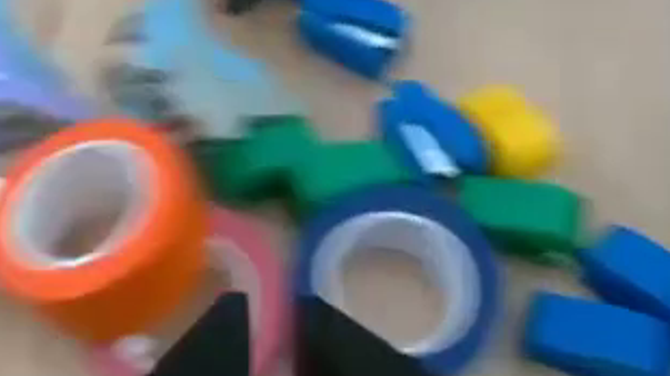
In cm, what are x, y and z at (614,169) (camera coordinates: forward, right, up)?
(25.6, 9.2, 0.6)

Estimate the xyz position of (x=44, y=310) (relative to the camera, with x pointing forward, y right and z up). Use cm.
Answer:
(17.2, -7.6, -3.2)

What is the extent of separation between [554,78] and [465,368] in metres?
0.122

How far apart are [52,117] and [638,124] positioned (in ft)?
0.660

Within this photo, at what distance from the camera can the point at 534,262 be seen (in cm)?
23.7

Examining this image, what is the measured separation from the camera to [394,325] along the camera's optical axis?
0.730 feet

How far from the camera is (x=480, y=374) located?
0.718 feet

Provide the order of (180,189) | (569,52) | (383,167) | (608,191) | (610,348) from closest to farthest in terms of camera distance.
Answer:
(180,189) → (610,348) → (383,167) → (608,191) → (569,52)

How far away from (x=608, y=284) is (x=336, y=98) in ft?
0.350

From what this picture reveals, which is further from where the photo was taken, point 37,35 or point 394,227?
point 37,35

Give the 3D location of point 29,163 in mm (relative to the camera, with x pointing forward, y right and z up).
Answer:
(192, -89, 7)

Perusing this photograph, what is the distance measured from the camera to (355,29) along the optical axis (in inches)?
10.10

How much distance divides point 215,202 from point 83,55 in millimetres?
82

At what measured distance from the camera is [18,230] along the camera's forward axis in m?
0.180

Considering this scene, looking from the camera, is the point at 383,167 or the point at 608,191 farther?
the point at 608,191

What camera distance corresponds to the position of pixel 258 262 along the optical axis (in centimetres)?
20.2

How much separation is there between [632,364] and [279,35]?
160 millimetres

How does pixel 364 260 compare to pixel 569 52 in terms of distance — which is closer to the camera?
pixel 364 260

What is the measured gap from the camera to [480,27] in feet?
0.916

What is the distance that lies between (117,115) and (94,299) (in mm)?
98

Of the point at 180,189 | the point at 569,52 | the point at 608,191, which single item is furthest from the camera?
the point at 569,52

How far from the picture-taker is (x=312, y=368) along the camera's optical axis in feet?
0.296

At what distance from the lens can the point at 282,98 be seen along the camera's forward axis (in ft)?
0.763
